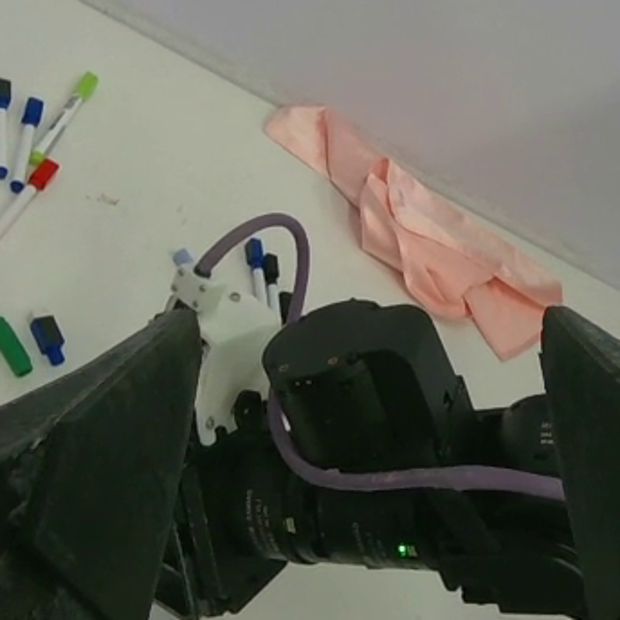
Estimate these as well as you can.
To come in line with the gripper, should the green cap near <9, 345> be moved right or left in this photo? Right.
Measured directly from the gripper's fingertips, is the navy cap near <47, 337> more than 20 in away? No.
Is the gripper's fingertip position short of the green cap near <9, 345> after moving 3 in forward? Yes.
